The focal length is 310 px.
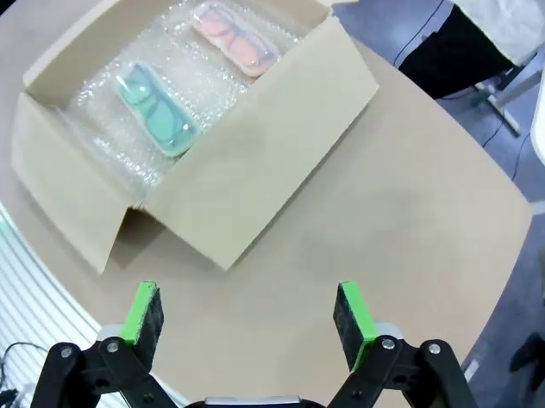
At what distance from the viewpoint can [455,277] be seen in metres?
0.406

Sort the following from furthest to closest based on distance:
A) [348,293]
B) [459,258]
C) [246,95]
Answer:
[459,258]
[246,95]
[348,293]

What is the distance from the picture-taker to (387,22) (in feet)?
5.325

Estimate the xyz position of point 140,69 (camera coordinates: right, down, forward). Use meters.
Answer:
(-0.197, -0.202, 0.409)

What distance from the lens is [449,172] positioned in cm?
43.8

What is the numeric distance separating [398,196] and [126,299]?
39.9 centimetres

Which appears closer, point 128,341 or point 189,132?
point 128,341

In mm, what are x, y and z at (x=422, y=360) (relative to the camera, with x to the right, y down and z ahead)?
(50, 52, 87)

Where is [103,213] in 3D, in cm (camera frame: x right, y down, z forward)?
(-17.8, 0.9, 29.8)

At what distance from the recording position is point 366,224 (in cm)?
40.8

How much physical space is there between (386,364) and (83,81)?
508 millimetres

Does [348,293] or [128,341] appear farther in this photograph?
[348,293]

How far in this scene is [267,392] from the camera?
1.173 feet

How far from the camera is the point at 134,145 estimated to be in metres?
0.395

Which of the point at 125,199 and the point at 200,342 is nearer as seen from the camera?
the point at 125,199

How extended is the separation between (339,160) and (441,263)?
0.214 meters

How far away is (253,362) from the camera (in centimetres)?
36.4

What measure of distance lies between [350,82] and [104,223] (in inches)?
13.82

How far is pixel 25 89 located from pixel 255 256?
0.389 meters

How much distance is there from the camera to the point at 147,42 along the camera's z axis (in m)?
0.425

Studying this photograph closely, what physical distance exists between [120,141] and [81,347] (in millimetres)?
404

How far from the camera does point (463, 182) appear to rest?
43.7 centimetres

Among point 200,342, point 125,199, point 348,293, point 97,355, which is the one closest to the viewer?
point 97,355
